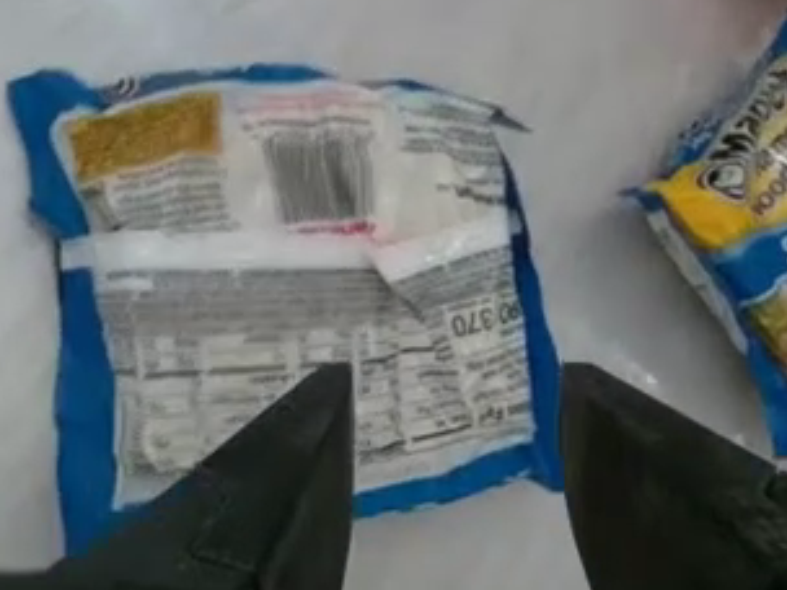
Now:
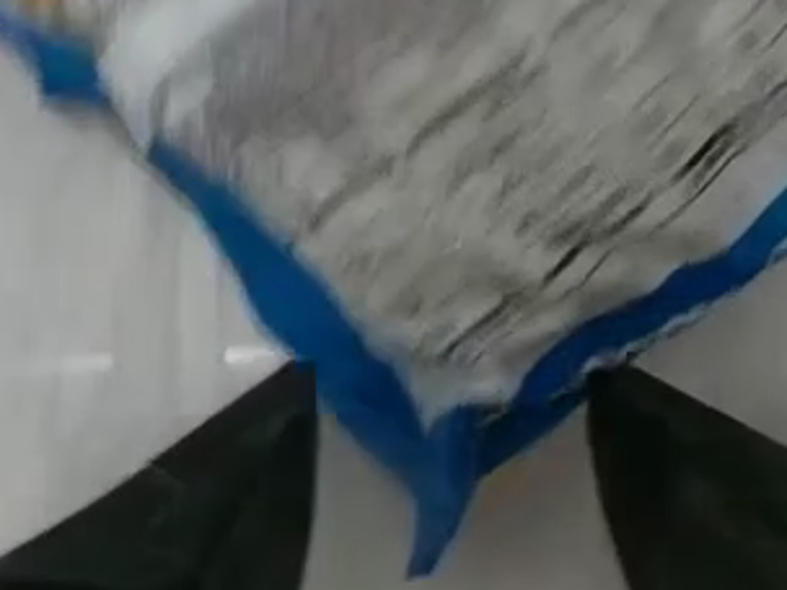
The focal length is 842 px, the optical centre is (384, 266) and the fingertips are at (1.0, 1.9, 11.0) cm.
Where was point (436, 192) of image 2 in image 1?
[206, 399]
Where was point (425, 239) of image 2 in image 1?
[192, 417]
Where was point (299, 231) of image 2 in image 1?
[134, 372]
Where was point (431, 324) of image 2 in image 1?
[162, 456]
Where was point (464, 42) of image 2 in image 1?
[261, 344]
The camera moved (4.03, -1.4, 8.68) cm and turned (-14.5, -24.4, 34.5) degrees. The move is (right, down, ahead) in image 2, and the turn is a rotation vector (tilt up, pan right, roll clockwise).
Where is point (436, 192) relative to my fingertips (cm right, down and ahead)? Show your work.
Same point in image 1: (206, 399)
Lens distortion: small
With the camera's turn undone = (206, 399) rotated by (14.5, 24.4, -34.5) degrees = (594, 164)
Shift in x = 594 − 436 = 158 px
Pixels from centre = 594 − 384 = 210 px
Depth = (focal length × move right − pixels from centre × move ahead) ÷ shift = (842 × 4.03 − 210 × 8.68) ÷ 158 = (3393.26 − 1822.8) ÷ 158 = 1570.46 ÷ 158 = 9.9 cm
Right of the camera = (x − centre x) × depth ÷ focal length = (436 − 384) × 9.9 ÷ 842 = 0.6 cm
Down from the camera = (y − centre y) × depth ÷ focal length = (192 − 266) × 9.9 ÷ 842 = -0.9 cm
From the fingertips = (right, down, depth) − fingertips = (0.6, -0.9, 9.9) − (1.0, 1.9, 11.0) = (-0.4, -2.8, -1.1) cm
Between the fingers? no
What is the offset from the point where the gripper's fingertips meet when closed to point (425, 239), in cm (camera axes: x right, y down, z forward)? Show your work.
Same point in image 1: (192, 417)
Lens distortion: small
With the camera's turn undone = (192, 417) rotated by (14.5, 24.4, -34.5) degrees = (592, 187)
Shift in x = 592 − 425 = 167 px
Pixels from centre = 592 − 384 = 208 px
Depth = (focal length × move right − pixels from centre × move ahead) ÷ shift = (842 × 4.03 − 208 × 8.68) ÷ 167 = (3393.26 − 1805.44) ÷ 167 = 1587.82 ÷ 167 = 9.5 cm
Right of the camera = (x − centre x) × depth ÷ focal length = (425 − 384) × 9.5 ÷ 842 = 0.5 cm
Down from the camera = (y − centre y) × depth ÷ focal length = (239 − 266) × 9.5 ÷ 842 = -0.3 cm
From the fingertips = (right, down, depth) − fingertips = (0.5, -0.3, 9.5) − (1.0, 1.9, 11.0) = (-0.5, -2.2, -1.5) cm
Between the fingers? no
